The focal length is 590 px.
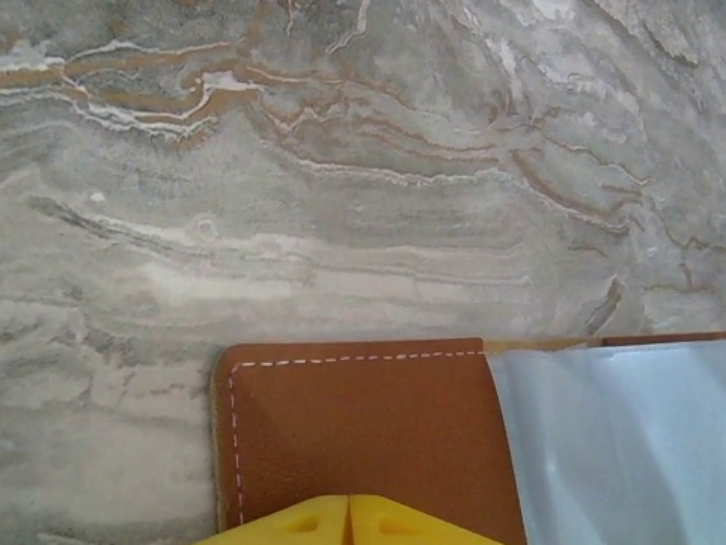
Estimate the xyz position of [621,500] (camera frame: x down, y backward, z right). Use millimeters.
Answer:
(54, -140, 62)

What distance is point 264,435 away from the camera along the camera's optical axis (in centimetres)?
9.1

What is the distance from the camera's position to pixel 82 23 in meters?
0.09

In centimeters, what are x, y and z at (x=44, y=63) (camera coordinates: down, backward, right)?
(-3.0, -8.5, -4.6)

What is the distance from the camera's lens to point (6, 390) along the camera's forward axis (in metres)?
0.07

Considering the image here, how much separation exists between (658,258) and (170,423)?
0.16 metres

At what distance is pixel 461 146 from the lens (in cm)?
13.9

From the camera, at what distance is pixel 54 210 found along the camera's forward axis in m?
0.08

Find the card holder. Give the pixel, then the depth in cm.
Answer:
[368,419], 10.3 cm

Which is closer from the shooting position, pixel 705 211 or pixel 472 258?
pixel 472 258

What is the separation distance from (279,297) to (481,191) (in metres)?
0.06

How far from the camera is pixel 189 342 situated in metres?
0.09

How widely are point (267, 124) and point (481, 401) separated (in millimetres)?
68

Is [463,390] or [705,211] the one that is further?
[705,211]

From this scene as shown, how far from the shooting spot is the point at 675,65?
224 mm

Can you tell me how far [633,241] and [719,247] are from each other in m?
0.06

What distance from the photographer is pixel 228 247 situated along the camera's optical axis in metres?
0.10

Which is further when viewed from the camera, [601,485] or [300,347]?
[601,485]
